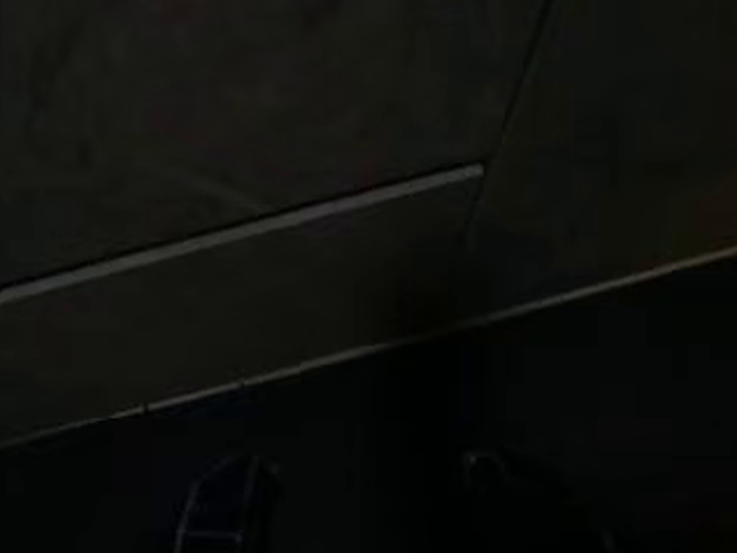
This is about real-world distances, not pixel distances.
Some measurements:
The distance of the spot at (573,266) from the spot at (63,303) is about 31.8 cm.
From where the picture was taken, the spot at (352,133) is about 34.7 cm away.
A string stretched from the spot at (726,324) to the spot at (442,63) would measure 45.6 cm.
Along the camera's viewing axis, the spot at (496,477) is 9.1 cm out.
The spot at (275,252) has a depth from the camera of 42.9 cm.
Of the spot at (442,63) and the spot at (63,303), the one in front from the camera's view is the spot at (442,63).
The range from the camera to the spot at (573,266) is 59.6 cm.
